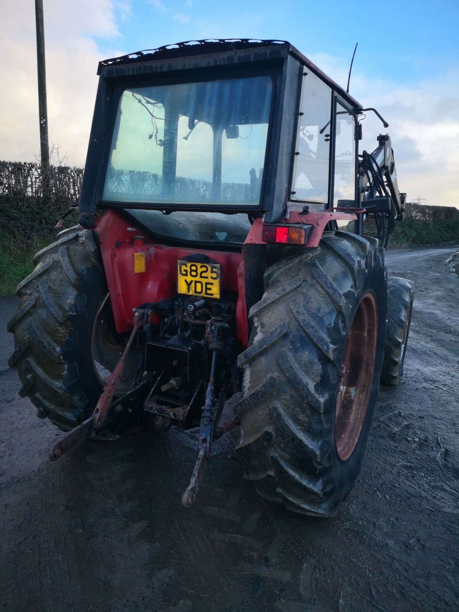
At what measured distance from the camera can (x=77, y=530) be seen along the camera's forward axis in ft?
8.11

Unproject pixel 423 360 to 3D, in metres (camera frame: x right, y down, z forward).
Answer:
(2.28, 0.65, 5.46)

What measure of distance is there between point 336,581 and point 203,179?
2.23 meters

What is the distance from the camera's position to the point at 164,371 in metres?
2.93

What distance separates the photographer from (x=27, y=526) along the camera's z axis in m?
2.49

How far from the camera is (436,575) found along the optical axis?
7.39ft

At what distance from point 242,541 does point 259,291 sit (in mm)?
1337

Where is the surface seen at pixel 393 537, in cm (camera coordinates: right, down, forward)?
(88, 125, 250)

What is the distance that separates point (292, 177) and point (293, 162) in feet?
0.28

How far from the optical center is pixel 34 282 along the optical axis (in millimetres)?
2883

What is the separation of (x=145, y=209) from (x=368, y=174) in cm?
280

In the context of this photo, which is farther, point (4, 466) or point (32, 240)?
point (32, 240)

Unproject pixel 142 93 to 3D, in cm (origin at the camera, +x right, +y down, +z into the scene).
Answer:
(-55, -135, 294)

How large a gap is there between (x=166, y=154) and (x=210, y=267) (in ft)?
2.52

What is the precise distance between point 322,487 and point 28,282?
2.08m

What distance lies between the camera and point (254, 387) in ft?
7.14

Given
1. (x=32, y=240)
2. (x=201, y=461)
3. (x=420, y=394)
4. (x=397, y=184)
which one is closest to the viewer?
(x=201, y=461)

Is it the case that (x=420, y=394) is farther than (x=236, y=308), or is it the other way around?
(x=420, y=394)

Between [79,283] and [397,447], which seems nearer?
[79,283]

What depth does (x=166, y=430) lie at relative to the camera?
2.86m

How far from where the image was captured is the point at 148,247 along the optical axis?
10.2ft

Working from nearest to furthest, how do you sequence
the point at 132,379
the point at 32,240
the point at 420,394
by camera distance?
the point at 132,379
the point at 420,394
the point at 32,240

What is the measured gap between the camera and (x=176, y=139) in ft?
9.50
